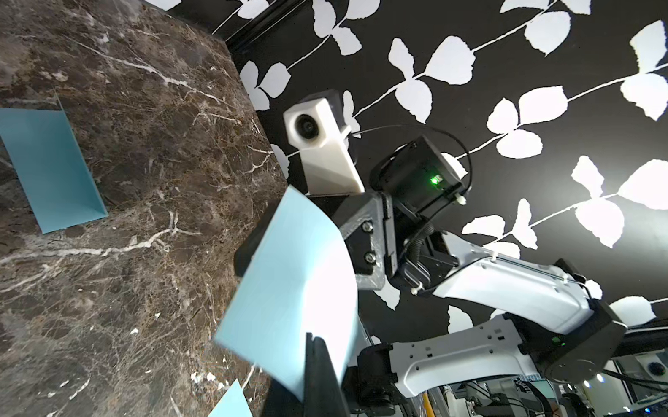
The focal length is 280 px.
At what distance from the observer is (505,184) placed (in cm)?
71.0

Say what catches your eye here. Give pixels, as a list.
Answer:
- paper (296,276)

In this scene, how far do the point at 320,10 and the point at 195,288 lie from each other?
68.8cm

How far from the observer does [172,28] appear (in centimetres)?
51.3

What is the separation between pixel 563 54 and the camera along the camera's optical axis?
0.622m

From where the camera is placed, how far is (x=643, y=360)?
716mm

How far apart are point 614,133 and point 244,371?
827 mm

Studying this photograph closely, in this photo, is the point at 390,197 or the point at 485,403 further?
the point at 485,403

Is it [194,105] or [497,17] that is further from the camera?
[497,17]

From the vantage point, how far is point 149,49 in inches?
17.01

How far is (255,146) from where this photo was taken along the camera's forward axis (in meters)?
0.654

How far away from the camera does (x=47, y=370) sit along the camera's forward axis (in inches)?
8.34

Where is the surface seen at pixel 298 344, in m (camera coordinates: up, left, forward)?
(-0.040, 0.012, 0.091)

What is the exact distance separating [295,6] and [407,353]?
786 mm

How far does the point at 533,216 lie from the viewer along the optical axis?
2.341 feet

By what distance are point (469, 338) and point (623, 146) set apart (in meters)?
0.532

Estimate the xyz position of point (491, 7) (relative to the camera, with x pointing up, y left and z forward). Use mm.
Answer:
(414, -341, 628)

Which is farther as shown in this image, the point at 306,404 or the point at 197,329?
the point at 197,329
